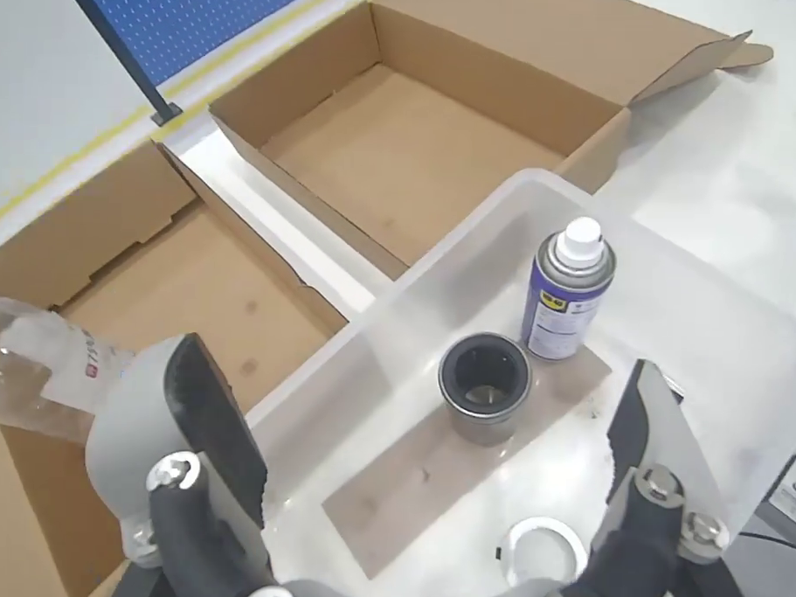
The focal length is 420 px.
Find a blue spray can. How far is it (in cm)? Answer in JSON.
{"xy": [567, 288], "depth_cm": 22.0}
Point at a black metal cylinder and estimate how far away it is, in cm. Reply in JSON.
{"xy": [483, 386], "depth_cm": 26.9}
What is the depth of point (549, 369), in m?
0.301
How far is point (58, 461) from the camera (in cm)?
28.6
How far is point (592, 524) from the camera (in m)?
0.255
